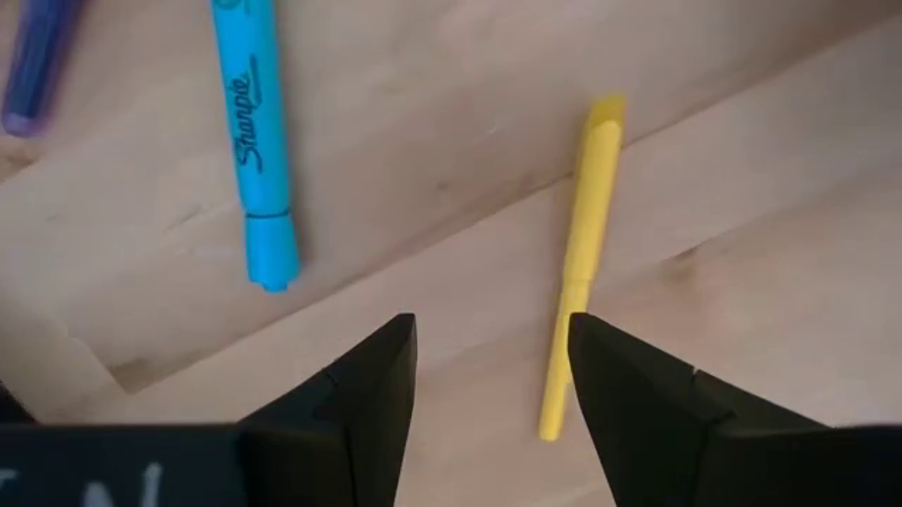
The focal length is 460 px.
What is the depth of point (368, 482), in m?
0.066
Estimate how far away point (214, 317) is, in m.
0.179
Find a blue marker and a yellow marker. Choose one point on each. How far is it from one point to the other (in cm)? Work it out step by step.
Blue marker: at (268, 178), depth ≈ 14.8 cm
Yellow marker: at (602, 135), depth ≈ 14.5 cm
Difference in the image plane ≈ 10.8 cm
Depth difference = 14.8 − 14.5 = 0.3 cm
Straight-line distance = √(difference in the image plane² + depth difference²) = √(10.8² + 0.3²) = 10.8 cm
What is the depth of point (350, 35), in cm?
14.7
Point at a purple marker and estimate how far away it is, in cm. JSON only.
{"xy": [42, 47], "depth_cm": 14.2}
